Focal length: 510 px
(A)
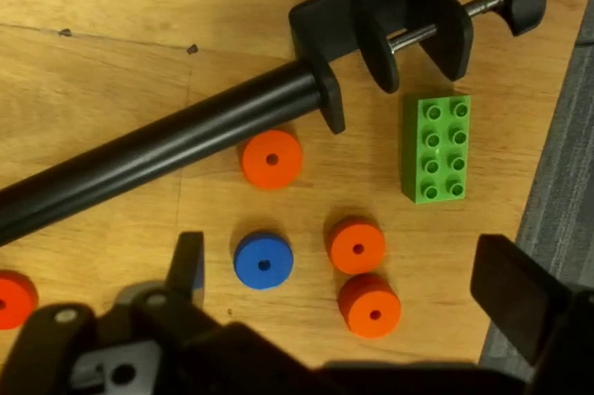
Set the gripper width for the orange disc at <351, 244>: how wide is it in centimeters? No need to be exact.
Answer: 4 centimetres
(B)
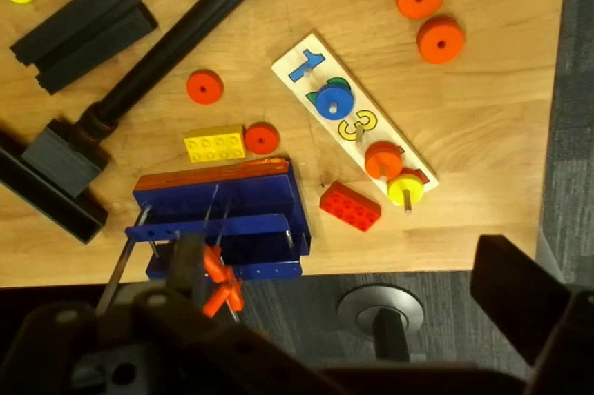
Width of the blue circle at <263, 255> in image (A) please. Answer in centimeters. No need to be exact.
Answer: 4 centimetres
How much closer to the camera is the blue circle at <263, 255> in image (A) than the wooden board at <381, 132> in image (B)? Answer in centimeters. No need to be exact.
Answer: 21 centimetres
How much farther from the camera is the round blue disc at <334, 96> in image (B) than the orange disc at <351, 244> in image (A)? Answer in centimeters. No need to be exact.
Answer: 18 centimetres
